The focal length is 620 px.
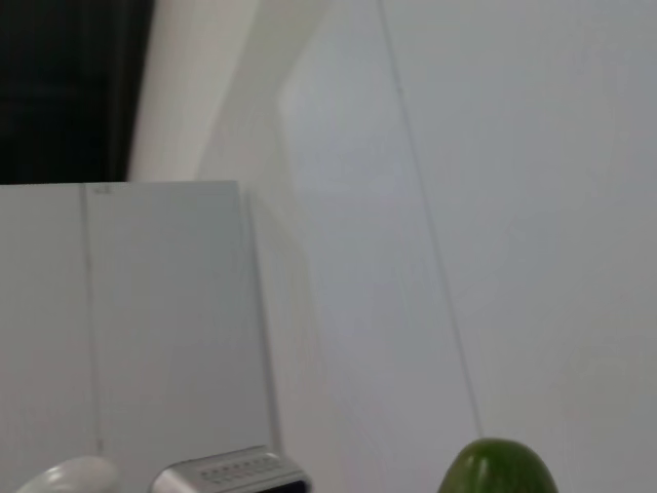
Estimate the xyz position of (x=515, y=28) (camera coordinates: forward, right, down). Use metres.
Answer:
(0.520, 0.149, -0.183)

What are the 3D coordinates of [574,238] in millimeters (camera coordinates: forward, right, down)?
(475, 181, -7)

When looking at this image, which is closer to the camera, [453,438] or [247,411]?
[453,438]

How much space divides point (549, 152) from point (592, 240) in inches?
3.15

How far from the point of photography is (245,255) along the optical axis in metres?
1.28

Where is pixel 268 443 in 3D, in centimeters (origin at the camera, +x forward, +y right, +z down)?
(117.9, -12.7, 36.8)

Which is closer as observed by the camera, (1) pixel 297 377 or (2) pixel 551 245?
(2) pixel 551 245

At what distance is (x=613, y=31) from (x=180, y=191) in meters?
1.02

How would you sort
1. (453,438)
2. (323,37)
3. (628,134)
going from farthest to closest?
(323,37)
(453,438)
(628,134)

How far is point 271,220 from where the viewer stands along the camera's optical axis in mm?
1110

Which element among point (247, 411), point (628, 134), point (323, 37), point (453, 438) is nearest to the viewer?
point (628, 134)

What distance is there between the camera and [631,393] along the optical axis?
43.7cm

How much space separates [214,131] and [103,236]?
0.37m

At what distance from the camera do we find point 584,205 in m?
0.47

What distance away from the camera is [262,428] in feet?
3.87

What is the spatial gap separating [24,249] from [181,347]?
349 mm

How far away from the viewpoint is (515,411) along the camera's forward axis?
54.6cm

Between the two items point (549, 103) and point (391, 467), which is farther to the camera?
point (391, 467)

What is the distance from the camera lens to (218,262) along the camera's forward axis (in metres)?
1.27

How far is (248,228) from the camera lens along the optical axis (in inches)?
48.66

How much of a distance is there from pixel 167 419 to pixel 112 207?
0.44 m

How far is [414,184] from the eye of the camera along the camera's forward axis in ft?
2.21

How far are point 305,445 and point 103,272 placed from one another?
52.3 cm
